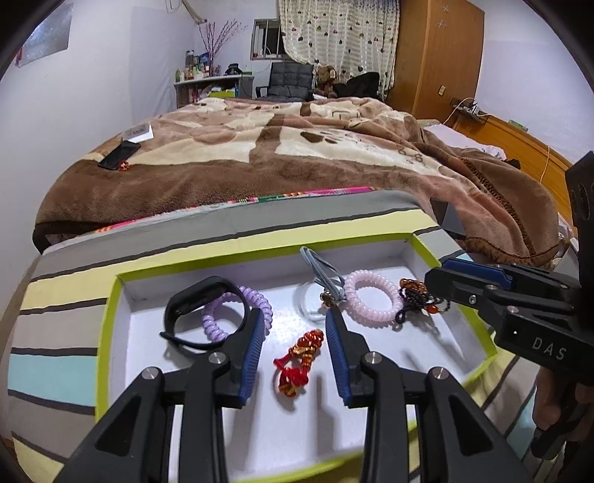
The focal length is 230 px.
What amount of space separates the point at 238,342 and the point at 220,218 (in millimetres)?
184

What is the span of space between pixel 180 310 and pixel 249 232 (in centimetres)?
11.4

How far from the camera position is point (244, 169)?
47.9 centimetres

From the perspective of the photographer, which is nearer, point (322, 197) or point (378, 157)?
point (322, 197)

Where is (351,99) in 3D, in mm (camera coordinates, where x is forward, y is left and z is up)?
(1088, -339, 915)

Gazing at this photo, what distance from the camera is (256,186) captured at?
0.416 m

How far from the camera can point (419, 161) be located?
2.296 feet

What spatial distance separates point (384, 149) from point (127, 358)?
0.878m

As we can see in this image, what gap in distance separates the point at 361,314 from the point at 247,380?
0.384 ft

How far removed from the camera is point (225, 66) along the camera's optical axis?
5.699ft

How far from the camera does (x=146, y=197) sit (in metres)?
0.390

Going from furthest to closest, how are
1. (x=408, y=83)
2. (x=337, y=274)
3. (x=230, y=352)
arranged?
(x=408, y=83)
(x=337, y=274)
(x=230, y=352)

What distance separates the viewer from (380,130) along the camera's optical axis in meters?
0.824

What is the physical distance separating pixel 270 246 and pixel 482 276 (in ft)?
0.623

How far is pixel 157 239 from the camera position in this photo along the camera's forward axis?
0.709 feet

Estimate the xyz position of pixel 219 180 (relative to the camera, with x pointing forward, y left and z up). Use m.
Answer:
(0.410, 0.144, 0.146)

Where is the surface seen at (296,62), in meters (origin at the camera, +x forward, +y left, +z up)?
(1.706, -0.028, 1.959)

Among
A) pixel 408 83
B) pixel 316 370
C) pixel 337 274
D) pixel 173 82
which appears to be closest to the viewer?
pixel 316 370

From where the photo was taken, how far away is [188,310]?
0.487 feet

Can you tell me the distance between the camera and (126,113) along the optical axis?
3.747 feet

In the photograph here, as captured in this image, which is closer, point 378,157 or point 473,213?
point 473,213

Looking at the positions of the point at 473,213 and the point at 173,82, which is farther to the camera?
the point at 173,82

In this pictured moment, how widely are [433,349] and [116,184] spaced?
2.133 ft
